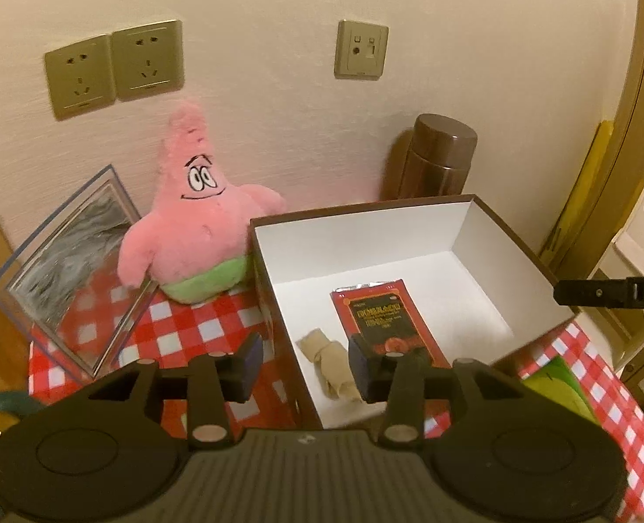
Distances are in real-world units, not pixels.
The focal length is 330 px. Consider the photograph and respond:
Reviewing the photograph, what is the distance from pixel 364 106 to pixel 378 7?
16.9cm

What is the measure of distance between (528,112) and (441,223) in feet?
1.848

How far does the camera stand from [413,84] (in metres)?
0.493

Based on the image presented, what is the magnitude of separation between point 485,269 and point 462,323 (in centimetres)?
10.1

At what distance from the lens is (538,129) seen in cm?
77.7

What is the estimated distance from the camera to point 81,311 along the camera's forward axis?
28.2 cm

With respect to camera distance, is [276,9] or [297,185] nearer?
[276,9]

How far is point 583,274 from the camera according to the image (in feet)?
4.332

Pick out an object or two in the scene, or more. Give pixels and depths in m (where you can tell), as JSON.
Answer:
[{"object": "pink star plush", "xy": [196, 220], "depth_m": 0.336}, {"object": "clear plastic case", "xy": [73, 264]}, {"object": "brown metal flask", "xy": [439, 158], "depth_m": 0.479}, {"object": "red packet", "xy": [385, 321], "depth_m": 0.419}, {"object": "beige sock", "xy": [328, 369], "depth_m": 0.345}]

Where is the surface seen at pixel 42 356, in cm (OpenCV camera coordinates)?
(-36.6, 12.6, 30.0)

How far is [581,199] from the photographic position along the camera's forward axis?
1232 mm

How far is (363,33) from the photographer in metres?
0.388

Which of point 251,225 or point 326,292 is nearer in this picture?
point 251,225

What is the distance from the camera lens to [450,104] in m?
0.563

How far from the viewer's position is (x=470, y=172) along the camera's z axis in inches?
28.97

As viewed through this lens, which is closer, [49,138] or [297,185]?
[49,138]

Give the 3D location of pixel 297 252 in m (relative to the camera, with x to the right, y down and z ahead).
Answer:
(-0.031, -0.011, 0.416)

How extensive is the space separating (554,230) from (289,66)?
1.659m
